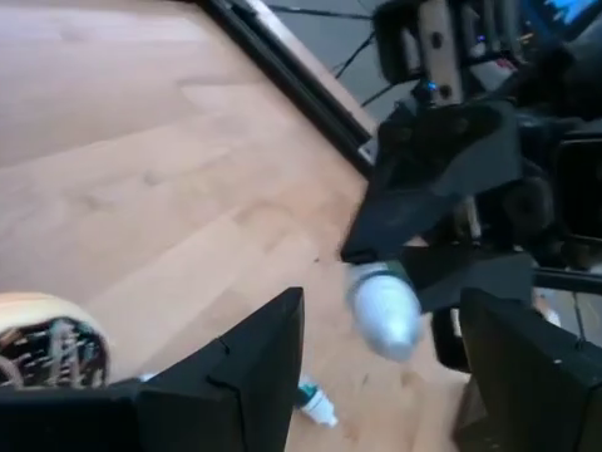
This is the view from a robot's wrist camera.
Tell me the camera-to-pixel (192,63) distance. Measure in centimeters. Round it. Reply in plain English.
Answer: 44 cm, roughly.
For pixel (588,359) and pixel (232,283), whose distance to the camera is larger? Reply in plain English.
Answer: Pixel (232,283) is further away.
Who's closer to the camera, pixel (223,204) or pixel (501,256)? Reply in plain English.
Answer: That would be pixel (501,256).
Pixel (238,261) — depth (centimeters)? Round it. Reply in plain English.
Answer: Pixel (238,261) sits about 32 cm away.
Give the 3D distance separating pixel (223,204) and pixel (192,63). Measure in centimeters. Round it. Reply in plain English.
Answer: roughly 19 cm
